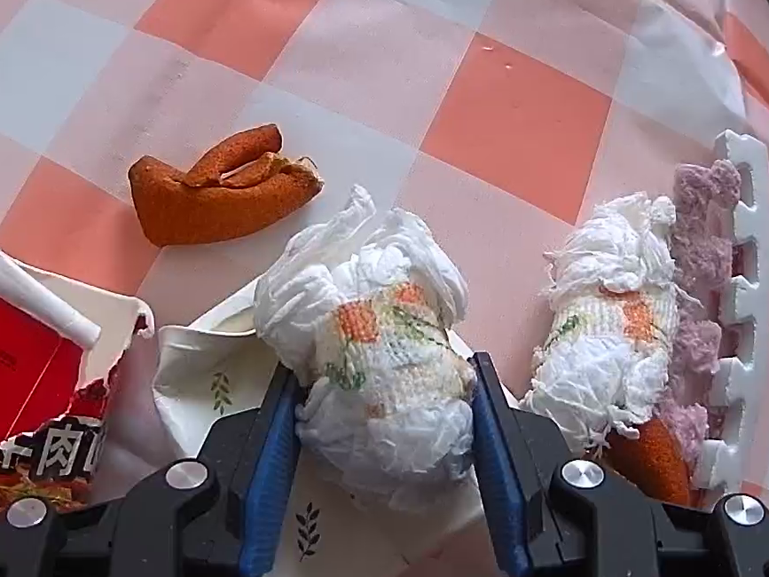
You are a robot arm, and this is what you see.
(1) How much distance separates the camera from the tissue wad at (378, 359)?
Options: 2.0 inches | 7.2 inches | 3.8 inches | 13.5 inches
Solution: 3.8 inches
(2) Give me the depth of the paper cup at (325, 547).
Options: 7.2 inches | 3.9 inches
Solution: 3.9 inches
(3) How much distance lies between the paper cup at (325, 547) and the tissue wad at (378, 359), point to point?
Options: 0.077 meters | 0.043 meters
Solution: 0.043 meters
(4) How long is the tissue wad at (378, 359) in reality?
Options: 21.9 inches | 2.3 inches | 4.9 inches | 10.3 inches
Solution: 2.3 inches
